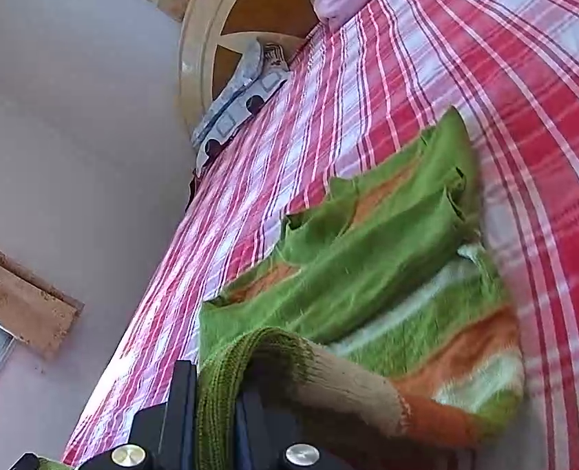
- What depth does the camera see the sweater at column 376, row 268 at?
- Estimated at 35.7 cm.
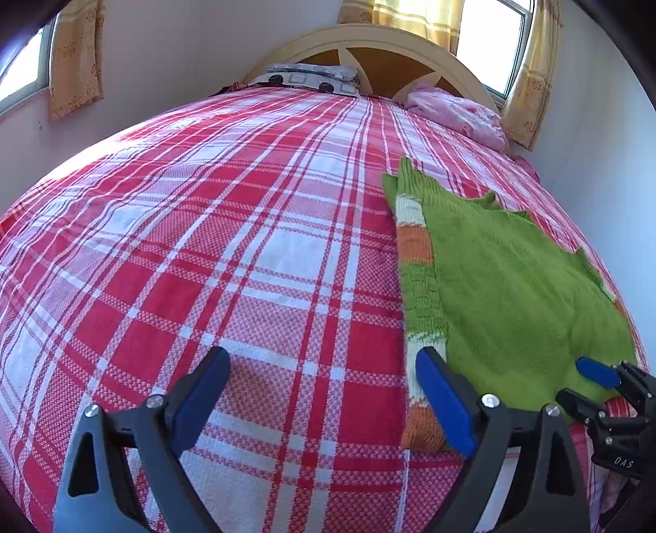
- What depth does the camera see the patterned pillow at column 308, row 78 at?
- Estimated at 102.4 cm.
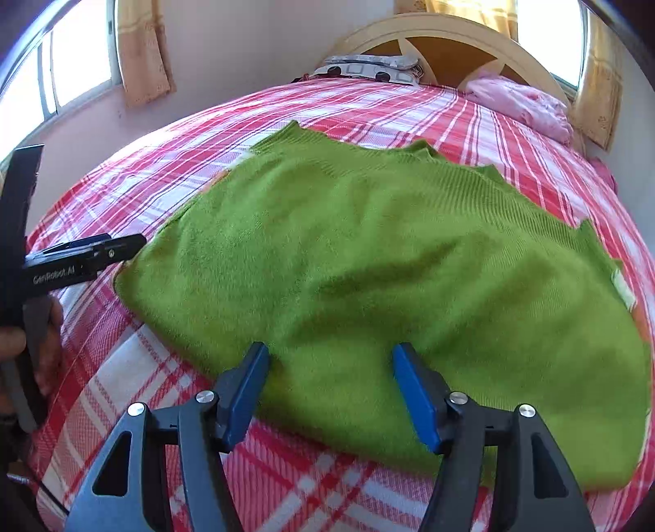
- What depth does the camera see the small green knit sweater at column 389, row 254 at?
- Estimated at 13.2 cm.
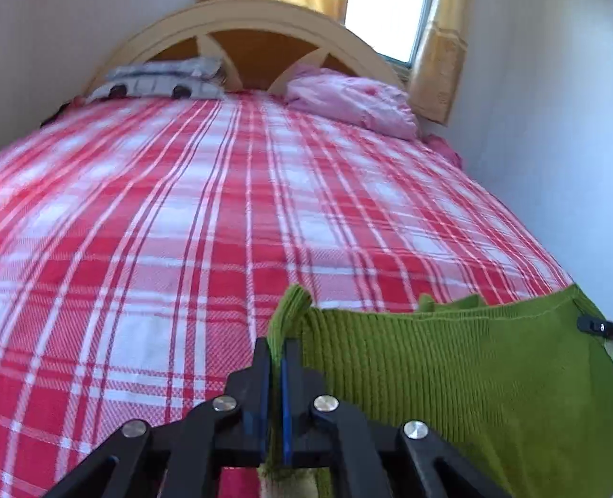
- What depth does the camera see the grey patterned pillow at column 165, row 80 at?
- Estimated at 96.2 cm.
